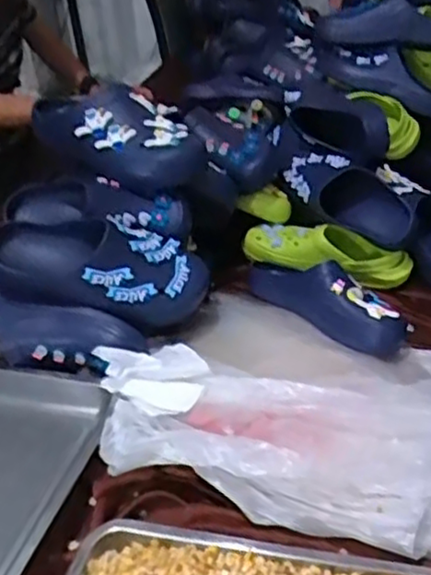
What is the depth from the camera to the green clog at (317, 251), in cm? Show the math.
Edge pixels: (246, 232), (412, 269)
Physical size across the view ≈ 28.9 cm
Size in the image = √((412 - 246)² + (269 - 232)²) = 170 px
Focal length ≈ 670 px
Distance = focal length × physical size / size in the image = 670 × 28.9 / 170 = 113.9 cm
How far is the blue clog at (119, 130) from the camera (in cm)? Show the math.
Edge pixels: (41, 99), (199, 172)
Physical size across the view ≈ 26.5 cm
Size in the image = √((199 - 41)² + (172 - 99)²) = 174 px
Distance = focal length × physical size / size in the image = 670 × 26.5 / 174 = 102.0 cm
